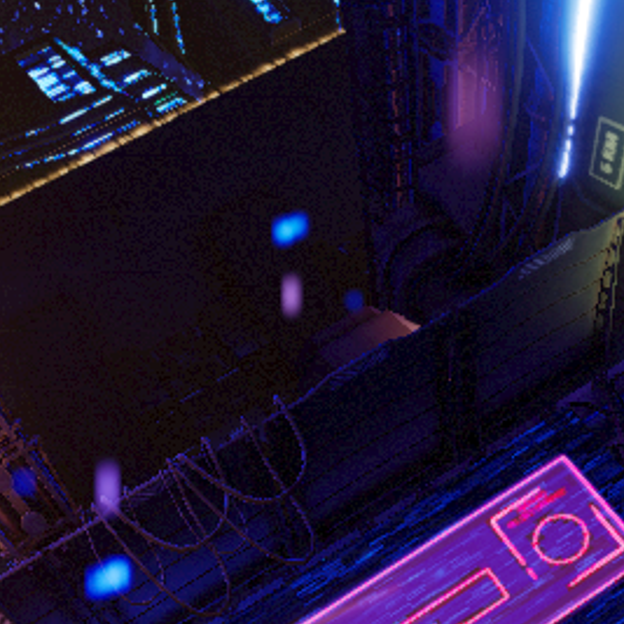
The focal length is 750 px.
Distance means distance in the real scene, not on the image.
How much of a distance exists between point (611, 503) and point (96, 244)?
66.1 m

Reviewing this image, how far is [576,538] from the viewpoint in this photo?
16021 mm

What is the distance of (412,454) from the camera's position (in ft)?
54.3

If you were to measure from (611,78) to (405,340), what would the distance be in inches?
282

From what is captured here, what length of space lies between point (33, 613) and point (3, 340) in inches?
2586

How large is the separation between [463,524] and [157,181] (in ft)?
221

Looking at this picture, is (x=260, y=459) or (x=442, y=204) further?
(x=442, y=204)

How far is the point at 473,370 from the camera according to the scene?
15559mm

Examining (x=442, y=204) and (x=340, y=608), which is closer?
(x=340, y=608)

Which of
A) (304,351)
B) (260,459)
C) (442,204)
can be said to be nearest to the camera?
(260,459)

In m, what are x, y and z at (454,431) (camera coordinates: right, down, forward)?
(2.90, 2.62, 16.24)

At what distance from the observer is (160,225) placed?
256ft

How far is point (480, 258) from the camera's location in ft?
79.4

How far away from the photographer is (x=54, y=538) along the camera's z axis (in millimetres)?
24670

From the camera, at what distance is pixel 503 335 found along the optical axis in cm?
1602

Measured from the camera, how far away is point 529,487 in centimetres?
1653

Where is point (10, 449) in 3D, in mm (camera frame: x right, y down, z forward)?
(-9093, 4184, 21104)

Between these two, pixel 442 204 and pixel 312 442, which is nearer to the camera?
pixel 312 442

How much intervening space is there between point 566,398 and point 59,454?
65.8 metres

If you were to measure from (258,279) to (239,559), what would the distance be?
66012mm

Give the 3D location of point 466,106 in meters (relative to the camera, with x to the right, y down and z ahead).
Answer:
(8.75, -11.94, 47.70)

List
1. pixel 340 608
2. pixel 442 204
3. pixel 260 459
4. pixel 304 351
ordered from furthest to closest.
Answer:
pixel 304 351 → pixel 442 204 → pixel 340 608 → pixel 260 459

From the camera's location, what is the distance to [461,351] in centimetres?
1544
